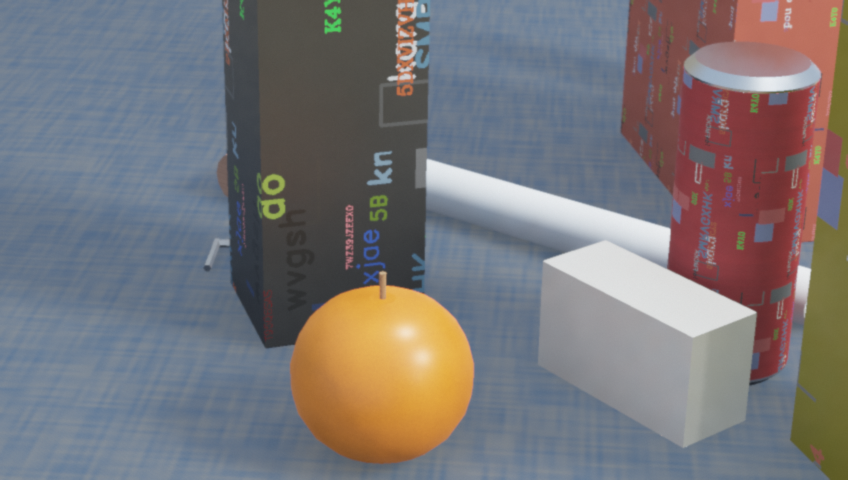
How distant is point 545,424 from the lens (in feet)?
2.241

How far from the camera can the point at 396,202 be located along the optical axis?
72.8cm

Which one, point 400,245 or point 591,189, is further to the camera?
point 591,189

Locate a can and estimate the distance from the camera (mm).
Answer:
(745, 183), 672 mm

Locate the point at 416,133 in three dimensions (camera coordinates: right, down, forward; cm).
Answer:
(-0.3, -4.4, 71.8)

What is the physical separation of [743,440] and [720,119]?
0.410ft

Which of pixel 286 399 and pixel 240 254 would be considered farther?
pixel 240 254

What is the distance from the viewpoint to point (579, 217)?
32.01 inches

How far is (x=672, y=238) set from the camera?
707 mm

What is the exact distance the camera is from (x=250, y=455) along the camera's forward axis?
65.8cm

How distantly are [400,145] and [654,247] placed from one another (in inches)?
5.59

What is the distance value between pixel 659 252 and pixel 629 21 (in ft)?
0.679

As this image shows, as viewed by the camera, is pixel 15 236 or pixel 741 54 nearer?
pixel 741 54

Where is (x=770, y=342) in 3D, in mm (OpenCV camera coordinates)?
(141, 42, 705)

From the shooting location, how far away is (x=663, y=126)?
2.970 feet

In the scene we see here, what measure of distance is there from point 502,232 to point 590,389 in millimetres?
155

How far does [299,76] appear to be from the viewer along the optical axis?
692 mm

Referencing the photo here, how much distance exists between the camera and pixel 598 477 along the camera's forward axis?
0.648 m
